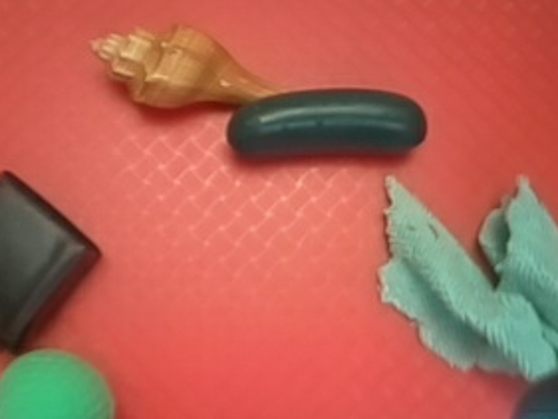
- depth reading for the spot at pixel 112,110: 0.260 meters
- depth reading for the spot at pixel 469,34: 0.279 meters
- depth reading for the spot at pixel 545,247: 0.242 meters
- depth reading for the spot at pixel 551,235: 0.247 meters
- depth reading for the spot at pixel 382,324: 0.251 meters
